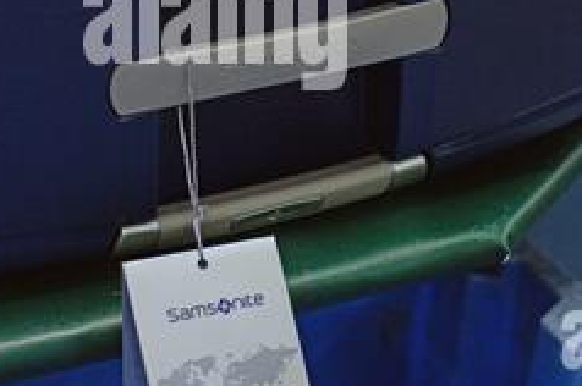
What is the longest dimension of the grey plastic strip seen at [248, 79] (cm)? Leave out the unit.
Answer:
19.7
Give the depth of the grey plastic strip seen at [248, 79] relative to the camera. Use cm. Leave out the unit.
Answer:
128.9
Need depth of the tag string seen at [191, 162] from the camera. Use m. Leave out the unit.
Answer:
1.307
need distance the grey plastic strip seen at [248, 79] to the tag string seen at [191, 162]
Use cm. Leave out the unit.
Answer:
6.1
